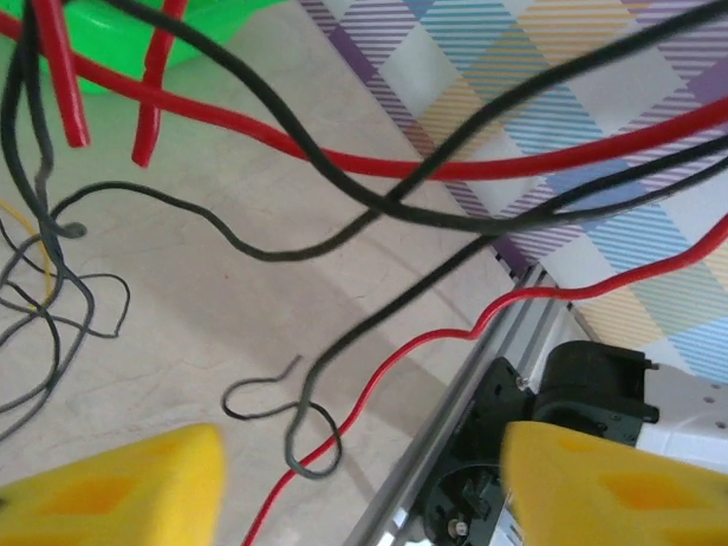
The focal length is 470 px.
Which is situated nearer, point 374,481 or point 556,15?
point 374,481

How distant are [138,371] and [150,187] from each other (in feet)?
0.454

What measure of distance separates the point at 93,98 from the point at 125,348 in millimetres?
196

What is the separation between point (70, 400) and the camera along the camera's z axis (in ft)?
0.820

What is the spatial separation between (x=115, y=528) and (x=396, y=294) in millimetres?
393

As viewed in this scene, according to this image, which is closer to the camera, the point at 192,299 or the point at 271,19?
the point at 192,299

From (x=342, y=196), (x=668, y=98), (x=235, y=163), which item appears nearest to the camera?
(x=235, y=163)

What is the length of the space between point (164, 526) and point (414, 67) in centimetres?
65.0

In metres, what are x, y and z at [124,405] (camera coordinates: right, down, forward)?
(-0.138, 0.076, 0.264)

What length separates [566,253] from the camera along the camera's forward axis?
63.1 cm

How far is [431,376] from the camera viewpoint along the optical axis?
16.73 inches

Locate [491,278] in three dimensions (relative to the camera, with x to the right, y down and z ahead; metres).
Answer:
(0.153, 0.006, 0.560)

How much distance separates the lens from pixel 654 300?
0.599 metres

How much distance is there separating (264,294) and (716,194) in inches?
19.89

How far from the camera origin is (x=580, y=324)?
0.647 m

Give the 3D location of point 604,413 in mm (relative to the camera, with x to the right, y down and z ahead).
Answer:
(156, 91, 301)

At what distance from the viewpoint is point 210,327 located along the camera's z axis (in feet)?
1.041

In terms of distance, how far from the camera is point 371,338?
401mm

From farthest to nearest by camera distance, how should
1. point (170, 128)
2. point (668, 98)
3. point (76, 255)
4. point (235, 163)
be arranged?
point (668, 98) > point (235, 163) > point (170, 128) > point (76, 255)

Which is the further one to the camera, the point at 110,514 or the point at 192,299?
the point at 192,299

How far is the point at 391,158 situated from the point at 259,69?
181 millimetres

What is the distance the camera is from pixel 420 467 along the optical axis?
36.7cm

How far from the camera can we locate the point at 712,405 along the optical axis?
29.8 cm
